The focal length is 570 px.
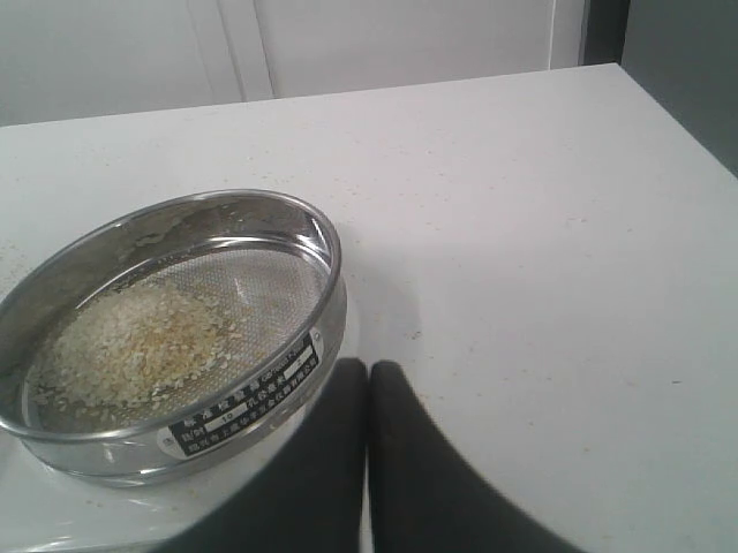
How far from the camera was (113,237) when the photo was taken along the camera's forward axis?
0.402 m

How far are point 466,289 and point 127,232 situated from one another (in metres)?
0.241

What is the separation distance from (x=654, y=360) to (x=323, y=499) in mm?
301

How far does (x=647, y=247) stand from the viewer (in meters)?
0.397

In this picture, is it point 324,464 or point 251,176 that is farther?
point 251,176

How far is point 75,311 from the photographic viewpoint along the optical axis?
382 mm

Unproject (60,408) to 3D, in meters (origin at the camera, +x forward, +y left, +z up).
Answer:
(0.324, 0.173, -0.088)

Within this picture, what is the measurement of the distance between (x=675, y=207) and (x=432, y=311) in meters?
0.210

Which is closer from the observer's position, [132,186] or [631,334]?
[631,334]

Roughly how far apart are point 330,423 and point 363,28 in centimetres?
108.4

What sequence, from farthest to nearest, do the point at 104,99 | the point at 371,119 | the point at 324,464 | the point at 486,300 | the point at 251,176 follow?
the point at 104,99
the point at 371,119
the point at 251,176
the point at 486,300
the point at 324,464

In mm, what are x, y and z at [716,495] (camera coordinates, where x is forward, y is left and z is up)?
(254, -155, -108)

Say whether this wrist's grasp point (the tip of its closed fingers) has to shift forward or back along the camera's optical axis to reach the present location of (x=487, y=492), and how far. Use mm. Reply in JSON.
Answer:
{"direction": "back", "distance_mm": 48}

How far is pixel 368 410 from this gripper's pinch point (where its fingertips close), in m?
0.027

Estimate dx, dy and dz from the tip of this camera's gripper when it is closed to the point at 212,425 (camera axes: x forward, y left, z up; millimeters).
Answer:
(139, 70, -46)

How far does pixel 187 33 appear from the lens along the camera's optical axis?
108.1cm

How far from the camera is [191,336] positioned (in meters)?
0.345

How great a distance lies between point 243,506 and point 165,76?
118.9 centimetres

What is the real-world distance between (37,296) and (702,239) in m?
0.441

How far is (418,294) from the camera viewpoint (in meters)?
0.384

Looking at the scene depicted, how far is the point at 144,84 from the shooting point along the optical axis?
3.718 feet

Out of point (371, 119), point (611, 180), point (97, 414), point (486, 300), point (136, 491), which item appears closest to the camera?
point (136, 491)

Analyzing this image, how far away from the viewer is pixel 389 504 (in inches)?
2.78

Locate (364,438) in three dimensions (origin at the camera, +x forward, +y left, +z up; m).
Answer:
(0.094, 0.000, -0.031)

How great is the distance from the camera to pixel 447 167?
0.520 meters

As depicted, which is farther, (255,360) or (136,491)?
(255,360)

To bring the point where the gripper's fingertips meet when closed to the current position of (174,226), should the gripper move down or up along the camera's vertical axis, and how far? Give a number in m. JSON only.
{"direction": "up", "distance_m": 0.052}
